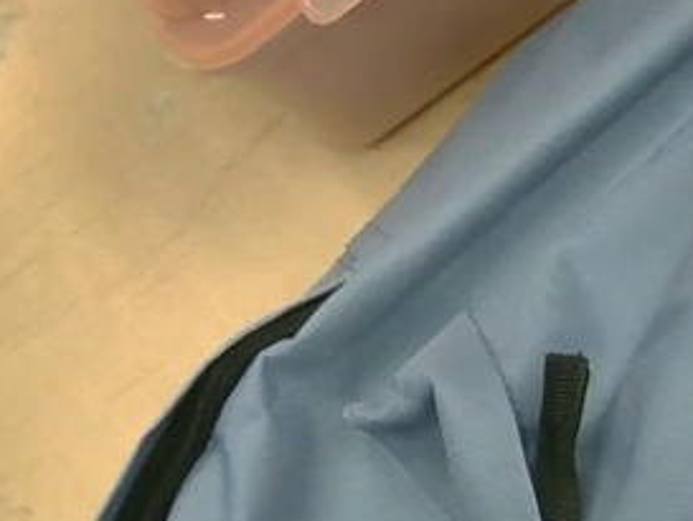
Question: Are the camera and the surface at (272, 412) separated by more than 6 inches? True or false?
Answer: True.

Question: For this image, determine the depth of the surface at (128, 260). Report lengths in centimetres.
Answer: 45 centimetres.

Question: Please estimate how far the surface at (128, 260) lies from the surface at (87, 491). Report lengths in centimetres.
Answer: 9 centimetres.

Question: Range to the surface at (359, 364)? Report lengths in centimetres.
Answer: 29 centimetres.

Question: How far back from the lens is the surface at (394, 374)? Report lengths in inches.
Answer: 11 inches.

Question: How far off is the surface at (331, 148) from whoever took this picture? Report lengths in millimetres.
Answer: 423 millimetres.

